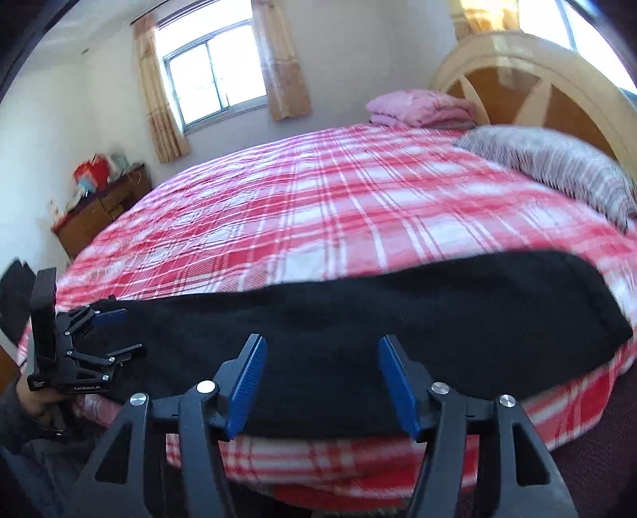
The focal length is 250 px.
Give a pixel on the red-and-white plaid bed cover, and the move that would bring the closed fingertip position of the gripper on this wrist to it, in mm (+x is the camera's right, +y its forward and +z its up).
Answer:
(318, 208), offset (-4, 276, 148)

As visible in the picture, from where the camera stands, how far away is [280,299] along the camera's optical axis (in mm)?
210

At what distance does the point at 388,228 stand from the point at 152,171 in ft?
9.478

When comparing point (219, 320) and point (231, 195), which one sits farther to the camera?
point (231, 195)

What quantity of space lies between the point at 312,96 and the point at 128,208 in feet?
7.034

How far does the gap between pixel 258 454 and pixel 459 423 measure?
127mm

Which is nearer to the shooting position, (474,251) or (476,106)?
(474,251)

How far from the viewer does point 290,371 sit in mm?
152

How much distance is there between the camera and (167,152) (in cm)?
190.0

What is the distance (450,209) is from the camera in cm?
29.1

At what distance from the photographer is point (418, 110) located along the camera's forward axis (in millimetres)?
851

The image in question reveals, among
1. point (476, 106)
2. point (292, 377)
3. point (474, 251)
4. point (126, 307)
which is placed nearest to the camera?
point (292, 377)

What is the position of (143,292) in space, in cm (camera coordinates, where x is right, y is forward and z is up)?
(-29.1, 32.4, -3.0)

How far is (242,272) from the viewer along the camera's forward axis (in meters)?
0.294

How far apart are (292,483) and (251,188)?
2.009ft

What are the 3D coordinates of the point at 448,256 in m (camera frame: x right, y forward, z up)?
(0.120, 0.206, 0.017)

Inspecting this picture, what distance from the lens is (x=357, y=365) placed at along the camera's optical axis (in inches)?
5.48

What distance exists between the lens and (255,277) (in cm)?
27.5
